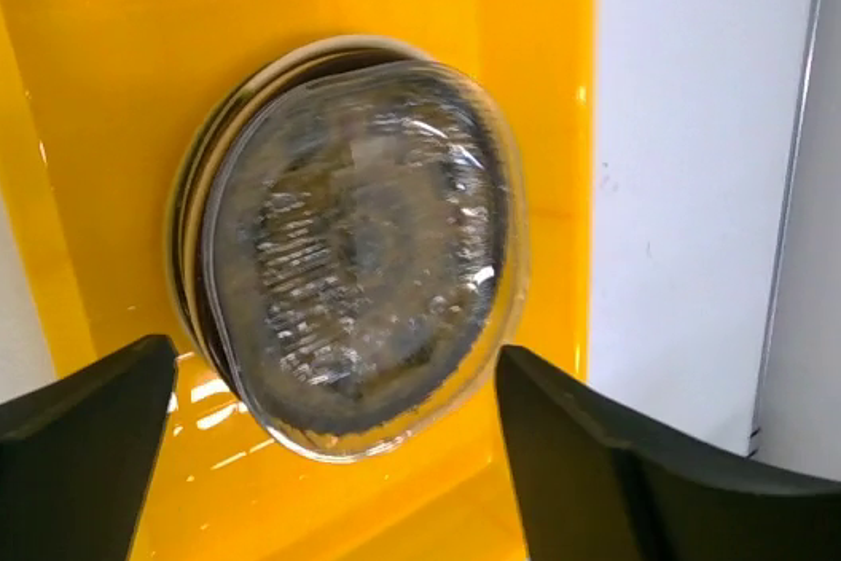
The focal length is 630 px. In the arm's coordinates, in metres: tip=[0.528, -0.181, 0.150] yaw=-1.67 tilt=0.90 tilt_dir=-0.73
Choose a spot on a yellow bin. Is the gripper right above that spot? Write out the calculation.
Yellow bin: at (110, 15)
Where the gripper would land: (203, 296)
Error right in the image ≈ -0.013 m
Error up in the image ≈ 0.093 m
Image right, in the arm's axes = (cos(yaw), sin(yaw)) = (cos(-1.67), sin(-1.67)) = (-0.099, -0.995)
Image up, in the arm's axes = (-sin(yaw), cos(yaw)) = (0.995, -0.099)
Move = error right × image right + error up × image up = -0.013 × (-0.099, -0.995) + 0.093 × (0.995, -0.099) = (0.094, 0.004) m
Target = tip + move = (0.528, -0.181) + (0.094, 0.004) = (0.622, -0.177) m
Distance to move = √(0.094² + 0.004²) = 0.094 m
Lined up (within 0.02 m)? 0.094 ≥ 0.02, so no
